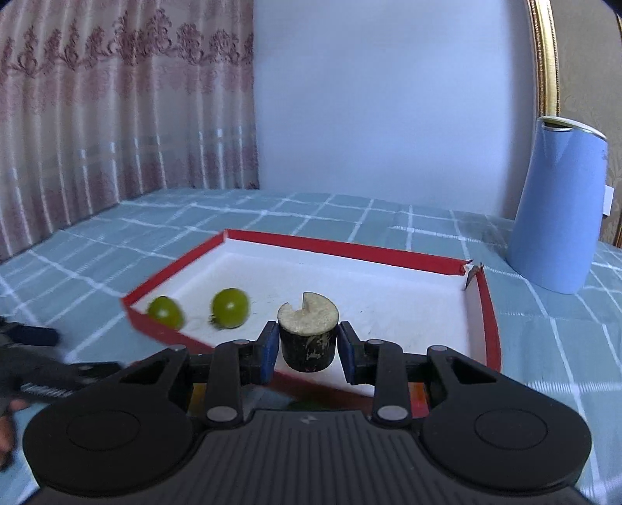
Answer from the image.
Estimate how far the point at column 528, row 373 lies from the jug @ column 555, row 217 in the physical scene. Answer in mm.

roughly 220 mm

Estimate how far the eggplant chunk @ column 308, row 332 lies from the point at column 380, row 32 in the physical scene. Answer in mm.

roughly 1157 mm

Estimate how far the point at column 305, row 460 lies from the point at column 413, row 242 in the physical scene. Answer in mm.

roughly 419 mm

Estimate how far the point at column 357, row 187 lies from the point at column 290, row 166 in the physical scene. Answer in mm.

roughly 343 mm

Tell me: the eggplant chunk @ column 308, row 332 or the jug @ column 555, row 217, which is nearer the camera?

the eggplant chunk

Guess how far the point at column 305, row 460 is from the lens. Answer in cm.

roughly 4.3 cm

